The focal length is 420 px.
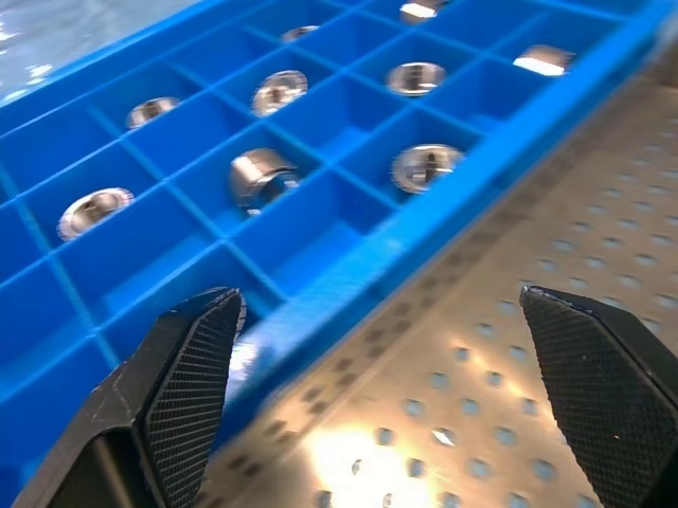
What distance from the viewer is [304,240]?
203 millimetres

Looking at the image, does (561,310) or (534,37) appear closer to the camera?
(561,310)

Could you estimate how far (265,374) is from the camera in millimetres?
115

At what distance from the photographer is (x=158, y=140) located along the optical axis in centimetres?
23.0

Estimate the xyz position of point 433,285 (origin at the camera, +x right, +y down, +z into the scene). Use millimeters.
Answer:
(41, 13, 171)

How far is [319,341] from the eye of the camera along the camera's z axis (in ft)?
0.425

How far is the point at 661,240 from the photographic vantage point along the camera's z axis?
0.194 metres

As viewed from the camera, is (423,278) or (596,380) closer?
(596,380)

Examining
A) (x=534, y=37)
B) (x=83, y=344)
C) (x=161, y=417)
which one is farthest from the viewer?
(x=534, y=37)

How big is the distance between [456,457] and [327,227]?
0.377 ft

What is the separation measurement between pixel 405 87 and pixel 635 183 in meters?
0.130

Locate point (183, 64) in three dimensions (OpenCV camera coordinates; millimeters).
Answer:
(-94, -120, 262)

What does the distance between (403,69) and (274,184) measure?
110 mm

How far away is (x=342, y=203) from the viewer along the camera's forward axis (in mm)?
200

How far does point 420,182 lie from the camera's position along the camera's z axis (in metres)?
0.194

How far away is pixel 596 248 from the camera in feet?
0.640

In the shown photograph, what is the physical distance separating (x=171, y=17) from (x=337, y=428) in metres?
0.251

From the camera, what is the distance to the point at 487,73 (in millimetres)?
224

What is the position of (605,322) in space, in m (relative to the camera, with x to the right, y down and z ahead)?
(0.049, 0.012, 0.074)

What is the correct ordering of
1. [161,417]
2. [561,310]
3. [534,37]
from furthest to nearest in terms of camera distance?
[534,37] → [561,310] → [161,417]

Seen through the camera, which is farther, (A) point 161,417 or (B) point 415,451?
(B) point 415,451

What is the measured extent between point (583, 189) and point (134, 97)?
262 mm

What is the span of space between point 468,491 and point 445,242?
0.291 ft
